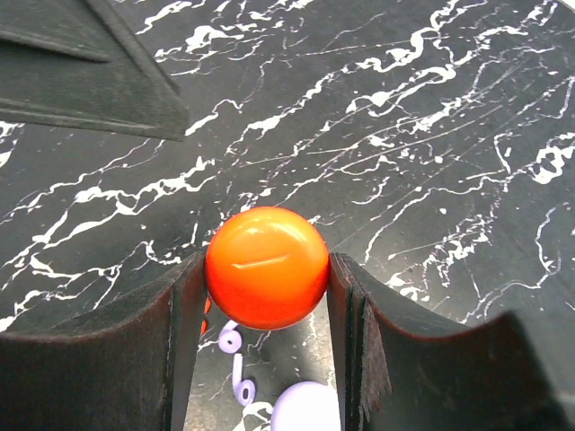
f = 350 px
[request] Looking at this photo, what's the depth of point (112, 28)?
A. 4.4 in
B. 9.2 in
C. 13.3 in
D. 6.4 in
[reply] A.
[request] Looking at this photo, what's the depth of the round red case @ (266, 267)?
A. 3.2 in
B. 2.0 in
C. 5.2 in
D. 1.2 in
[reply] C.
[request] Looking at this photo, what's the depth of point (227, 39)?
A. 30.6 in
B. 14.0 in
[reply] B.
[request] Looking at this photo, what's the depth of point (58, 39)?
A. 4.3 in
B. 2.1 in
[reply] A.
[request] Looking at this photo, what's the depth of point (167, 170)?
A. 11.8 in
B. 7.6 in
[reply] A.
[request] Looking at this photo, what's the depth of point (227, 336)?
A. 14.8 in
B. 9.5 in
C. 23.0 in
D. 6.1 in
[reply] B.
